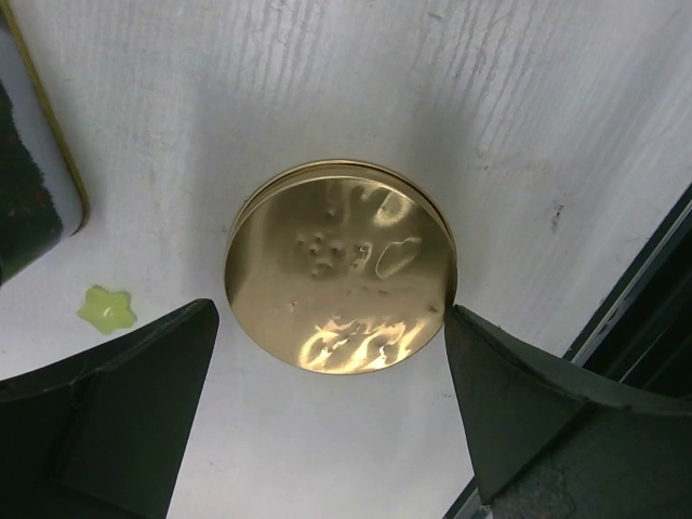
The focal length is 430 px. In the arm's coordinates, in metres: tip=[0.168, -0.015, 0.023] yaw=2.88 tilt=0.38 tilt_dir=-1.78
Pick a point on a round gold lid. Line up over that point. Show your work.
Round gold lid: pixel (342, 260)
Spot straight below the gripper: (329, 313)
Gap right in the image ≈ 0.005 m
Gap up in the image ≈ 0.025 m
Image right, in the arm's axes = (cos(yaw), sin(yaw)) = (cos(2.88), sin(2.88)) = (-0.966, 0.259)
Image up, in the arm's axes = (-sin(yaw), cos(yaw)) = (-0.259, -0.966)
Move = gap right * image right + gap up * image up = 0.005 * (-0.966, 0.259) + 0.025 * (-0.259, -0.966) = (-0.011, -0.023) m
New position = tip + move = (0.168, -0.015) + (-0.011, -0.023) = (0.157, -0.038) m
Distance to move = sqrt((-0.011)^2 + (-0.023)^2) = 0.025 m
Lined up before the move (within 0.02 m)? 0.025 >= 0.02, so no
